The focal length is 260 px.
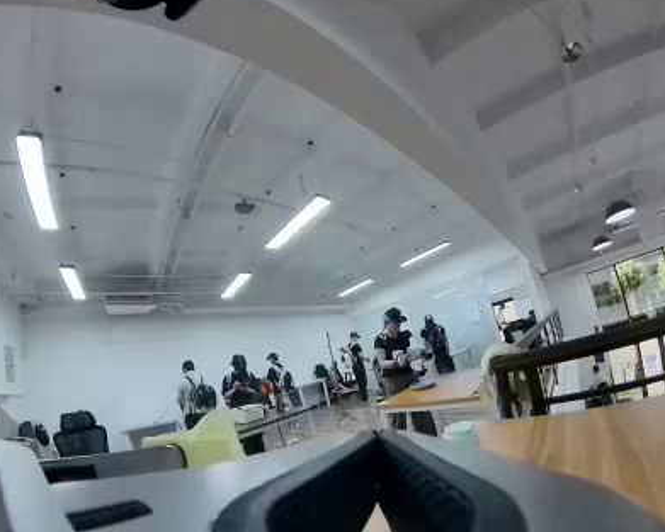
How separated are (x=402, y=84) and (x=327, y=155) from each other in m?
1.451

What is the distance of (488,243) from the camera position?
4.984 metres

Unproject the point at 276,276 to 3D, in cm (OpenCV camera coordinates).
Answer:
(-137.6, 23.3, 633.3)

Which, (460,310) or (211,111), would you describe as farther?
(460,310)

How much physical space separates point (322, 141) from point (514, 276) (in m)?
4.563

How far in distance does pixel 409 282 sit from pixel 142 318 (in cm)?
586.6

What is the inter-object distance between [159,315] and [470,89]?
628.3 centimetres

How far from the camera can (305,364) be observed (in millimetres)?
5600

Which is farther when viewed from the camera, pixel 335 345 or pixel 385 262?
pixel 385 262

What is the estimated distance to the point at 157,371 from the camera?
4.276m

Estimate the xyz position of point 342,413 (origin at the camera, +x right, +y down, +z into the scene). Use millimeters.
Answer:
(123, 2818, 4401)

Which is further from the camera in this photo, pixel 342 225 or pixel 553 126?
pixel 342 225

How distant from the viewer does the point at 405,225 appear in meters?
5.337

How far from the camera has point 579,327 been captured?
13.640ft

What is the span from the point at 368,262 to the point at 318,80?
5.841 m

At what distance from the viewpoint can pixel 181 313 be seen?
16.466 ft

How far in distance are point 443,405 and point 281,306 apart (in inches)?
195.07

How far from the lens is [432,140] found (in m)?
1.264

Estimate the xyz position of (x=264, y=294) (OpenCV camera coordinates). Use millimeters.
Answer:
(-1600, 650, 5999)

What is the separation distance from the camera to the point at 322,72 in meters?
0.872

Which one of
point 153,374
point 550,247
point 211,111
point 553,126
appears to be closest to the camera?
point 211,111

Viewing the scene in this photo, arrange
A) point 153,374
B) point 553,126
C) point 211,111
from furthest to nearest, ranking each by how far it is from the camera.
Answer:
point 153,374 > point 553,126 > point 211,111

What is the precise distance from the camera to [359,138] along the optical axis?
3110 millimetres
